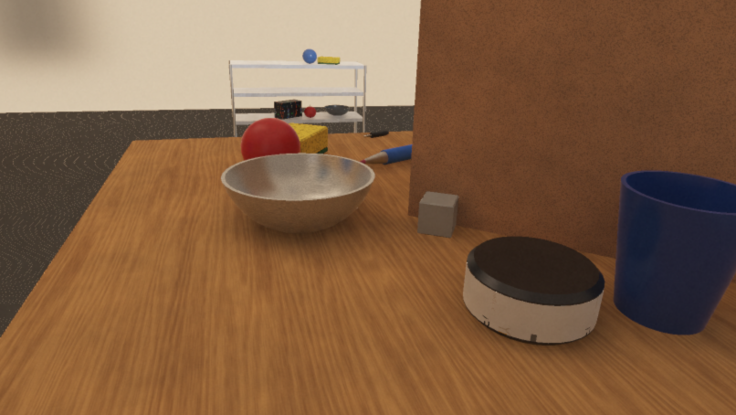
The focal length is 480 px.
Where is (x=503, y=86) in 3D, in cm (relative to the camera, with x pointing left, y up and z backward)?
(-11.0, 9.8, -38.4)

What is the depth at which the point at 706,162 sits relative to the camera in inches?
13.32

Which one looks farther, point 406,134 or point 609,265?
point 406,134

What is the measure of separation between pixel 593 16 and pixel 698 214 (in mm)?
165

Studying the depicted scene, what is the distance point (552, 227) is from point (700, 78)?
0.496 feet

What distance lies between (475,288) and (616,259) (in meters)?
0.103

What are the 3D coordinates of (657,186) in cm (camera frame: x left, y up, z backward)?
(-20.0, 1.5, -32.5)

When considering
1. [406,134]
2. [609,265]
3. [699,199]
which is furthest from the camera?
[406,134]

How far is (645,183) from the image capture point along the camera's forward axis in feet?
1.061

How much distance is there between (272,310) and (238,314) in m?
0.021

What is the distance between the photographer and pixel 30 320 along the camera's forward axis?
29.7 centimetres

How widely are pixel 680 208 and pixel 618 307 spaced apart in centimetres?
8.8

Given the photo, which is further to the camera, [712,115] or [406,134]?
[406,134]

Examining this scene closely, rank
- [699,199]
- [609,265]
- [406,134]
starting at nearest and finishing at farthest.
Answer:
1. [699,199]
2. [609,265]
3. [406,134]

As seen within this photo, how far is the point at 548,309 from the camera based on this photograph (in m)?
0.269

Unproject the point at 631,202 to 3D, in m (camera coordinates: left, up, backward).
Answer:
(-0.160, 0.003, -0.287)

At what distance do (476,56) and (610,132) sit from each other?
0.120 metres

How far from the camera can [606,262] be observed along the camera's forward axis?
15.03 inches

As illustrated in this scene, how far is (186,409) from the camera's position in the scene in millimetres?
234

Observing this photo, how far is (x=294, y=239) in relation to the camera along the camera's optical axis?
409mm

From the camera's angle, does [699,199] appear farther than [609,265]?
No

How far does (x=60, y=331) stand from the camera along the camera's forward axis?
28.8cm

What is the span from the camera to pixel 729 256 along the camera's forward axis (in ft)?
0.872
